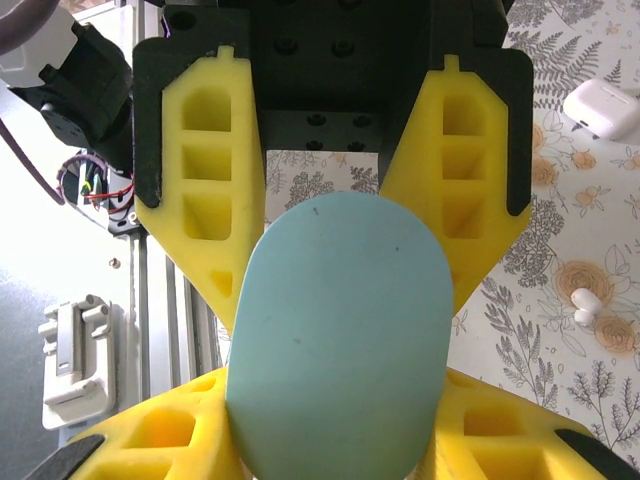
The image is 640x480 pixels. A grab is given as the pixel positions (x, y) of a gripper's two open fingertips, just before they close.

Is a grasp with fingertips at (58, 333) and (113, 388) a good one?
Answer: No

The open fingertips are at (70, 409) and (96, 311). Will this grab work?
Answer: No

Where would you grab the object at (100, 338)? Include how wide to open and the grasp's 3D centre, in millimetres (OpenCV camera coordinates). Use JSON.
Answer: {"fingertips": [[42, 375], [127, 344]], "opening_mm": 88, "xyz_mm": [-222, 112, 360]}

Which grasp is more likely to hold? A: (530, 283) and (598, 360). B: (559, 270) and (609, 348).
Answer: B

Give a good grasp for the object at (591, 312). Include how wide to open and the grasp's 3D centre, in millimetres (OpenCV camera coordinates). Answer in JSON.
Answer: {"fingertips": [[555, 306], [612, 310]], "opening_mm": 39, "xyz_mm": [201, 53, 298]}

